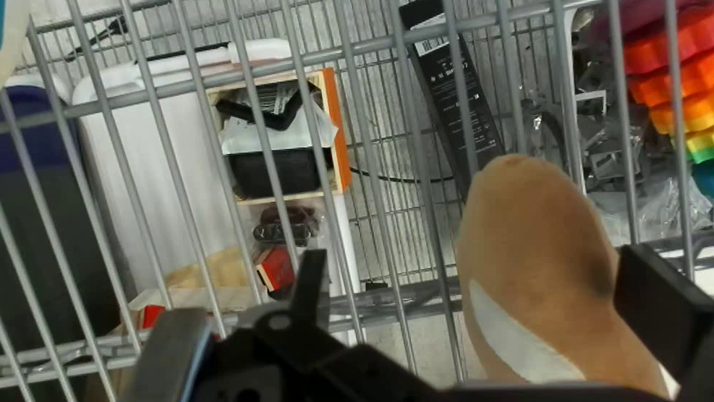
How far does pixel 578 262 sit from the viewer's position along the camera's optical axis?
0.579ft

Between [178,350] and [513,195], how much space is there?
0.132m

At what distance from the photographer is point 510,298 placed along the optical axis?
0.184m

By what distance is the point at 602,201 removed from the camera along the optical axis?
2.307 feet

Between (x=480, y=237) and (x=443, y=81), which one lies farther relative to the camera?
(x=443, y=81)

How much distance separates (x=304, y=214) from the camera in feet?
2.072

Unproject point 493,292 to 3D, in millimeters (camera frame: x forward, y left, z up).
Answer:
(189, -49, -33)

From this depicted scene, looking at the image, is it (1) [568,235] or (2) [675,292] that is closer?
(2) [675,292]

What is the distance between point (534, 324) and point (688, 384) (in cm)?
9.4

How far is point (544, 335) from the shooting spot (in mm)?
174

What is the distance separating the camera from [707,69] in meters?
0.545

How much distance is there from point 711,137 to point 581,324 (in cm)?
51.8

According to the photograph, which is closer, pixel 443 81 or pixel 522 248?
pixel 522 248

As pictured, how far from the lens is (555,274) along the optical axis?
17.8 cm

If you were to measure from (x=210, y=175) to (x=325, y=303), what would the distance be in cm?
56.9

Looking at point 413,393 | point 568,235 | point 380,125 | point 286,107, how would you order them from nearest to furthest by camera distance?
point 413,393 < point 568,235 < point 286,107 < point 380,125

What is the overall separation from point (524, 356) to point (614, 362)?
27 millimetres

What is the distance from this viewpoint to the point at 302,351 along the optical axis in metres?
0.105

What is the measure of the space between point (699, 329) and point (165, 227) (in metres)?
0.662

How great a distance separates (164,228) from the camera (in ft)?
2.283

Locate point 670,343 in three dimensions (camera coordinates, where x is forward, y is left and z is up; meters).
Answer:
(0.129, -0.079, -0.036)

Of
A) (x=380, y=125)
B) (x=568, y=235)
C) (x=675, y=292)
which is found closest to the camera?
(x=675, y=292)

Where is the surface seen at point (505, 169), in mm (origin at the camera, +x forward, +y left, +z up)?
(199, -56, 12)
